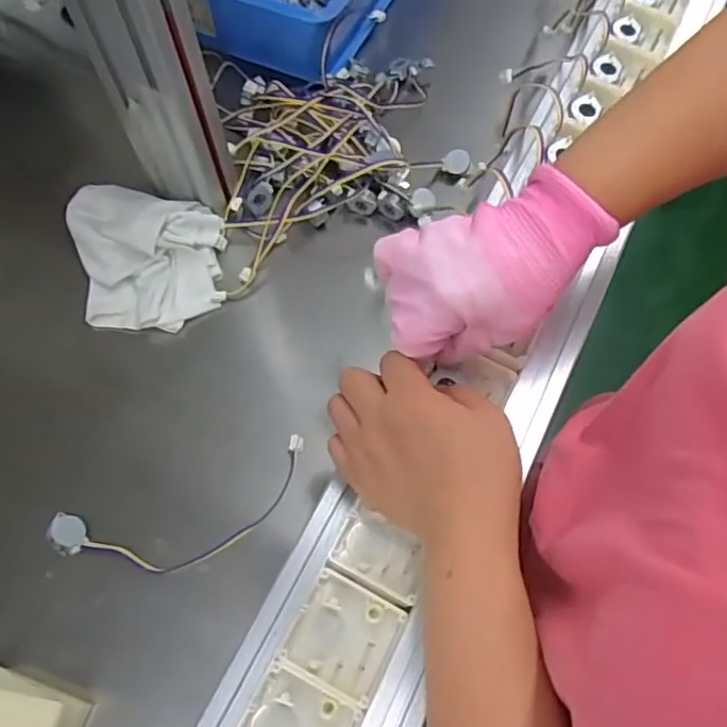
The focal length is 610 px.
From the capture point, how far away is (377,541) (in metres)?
0.342

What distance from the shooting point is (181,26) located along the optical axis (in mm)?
446

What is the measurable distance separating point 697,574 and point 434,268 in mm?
183

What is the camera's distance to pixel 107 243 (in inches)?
22.01

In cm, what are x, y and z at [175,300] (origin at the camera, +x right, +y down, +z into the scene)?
(-17.1, -5.8, 55.7)

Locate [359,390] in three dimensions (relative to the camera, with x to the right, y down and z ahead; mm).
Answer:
(-2, 15, 342)

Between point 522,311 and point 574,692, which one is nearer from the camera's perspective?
point 574,692

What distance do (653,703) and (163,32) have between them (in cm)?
48.1

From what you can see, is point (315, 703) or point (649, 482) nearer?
point (649, 482)

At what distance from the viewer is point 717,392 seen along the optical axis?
22.3 centimetres

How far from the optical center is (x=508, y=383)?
0.378 m

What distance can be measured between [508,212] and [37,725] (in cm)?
41.7

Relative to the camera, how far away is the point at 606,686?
204 mm

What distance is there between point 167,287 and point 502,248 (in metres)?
0.347

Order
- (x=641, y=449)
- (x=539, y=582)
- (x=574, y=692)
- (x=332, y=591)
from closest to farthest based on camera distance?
1. (x=574, y=692)
2. (x=641, y=449)
3. (x=539, y=582)
4. (x=332, y=591)

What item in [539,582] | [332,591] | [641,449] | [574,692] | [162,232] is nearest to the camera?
[574,692]

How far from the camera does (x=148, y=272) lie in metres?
0.563

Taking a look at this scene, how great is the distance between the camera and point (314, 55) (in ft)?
2.130

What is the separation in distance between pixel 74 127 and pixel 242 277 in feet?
1.681

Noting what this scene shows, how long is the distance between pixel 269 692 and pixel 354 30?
0.660 meters

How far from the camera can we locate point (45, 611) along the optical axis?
49.9cm

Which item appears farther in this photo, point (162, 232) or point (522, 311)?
point (162, 232)

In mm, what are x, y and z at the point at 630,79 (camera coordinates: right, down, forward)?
(212, -226, 485)
